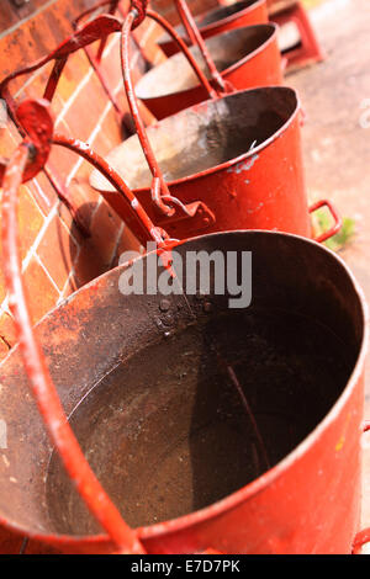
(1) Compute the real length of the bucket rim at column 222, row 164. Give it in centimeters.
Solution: 27.8 cm.
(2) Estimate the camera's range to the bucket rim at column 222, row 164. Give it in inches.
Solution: 39.2 in.
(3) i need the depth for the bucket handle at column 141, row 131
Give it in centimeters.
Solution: 96.7 cm.
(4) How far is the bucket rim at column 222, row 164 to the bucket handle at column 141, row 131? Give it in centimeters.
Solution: 11.0 cm.
